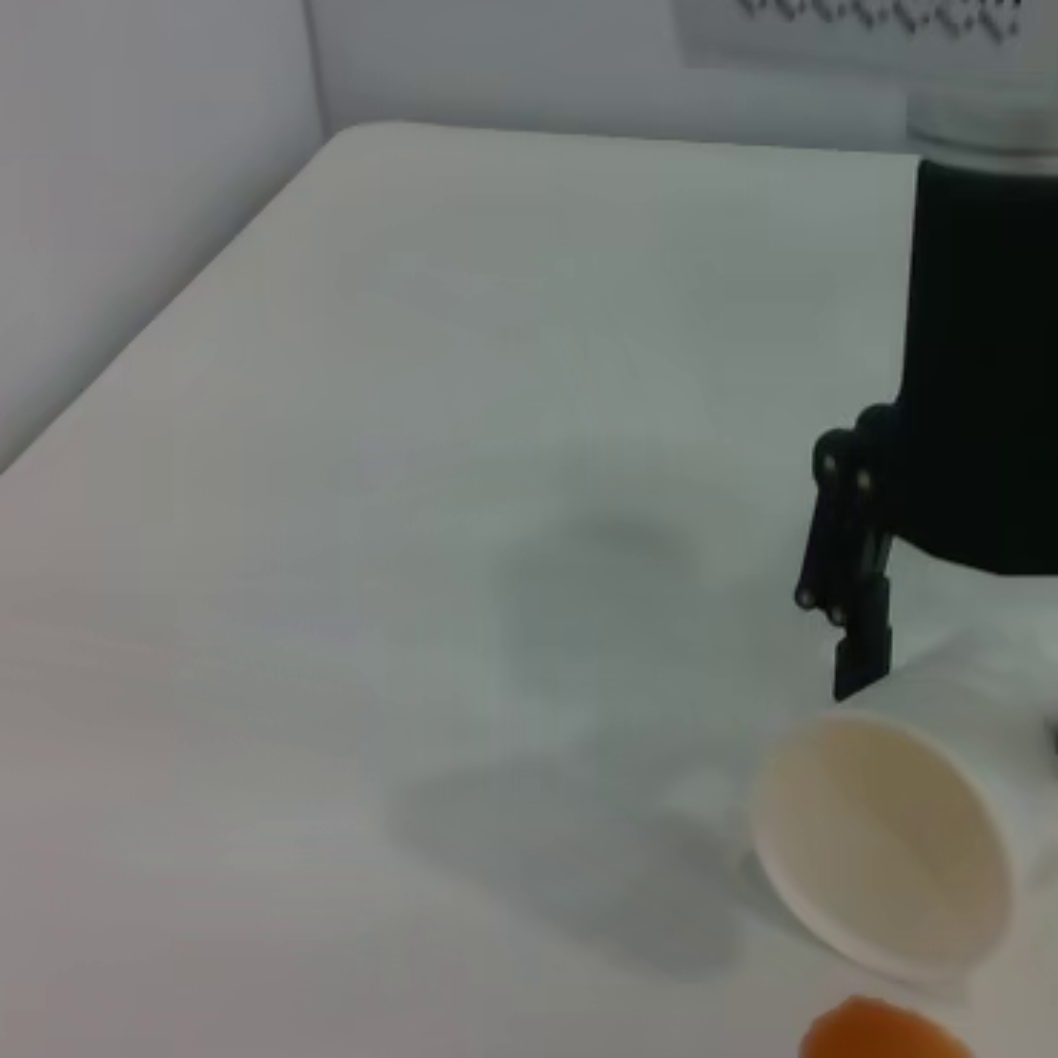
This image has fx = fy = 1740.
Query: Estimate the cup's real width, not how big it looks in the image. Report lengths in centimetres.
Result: 7.7
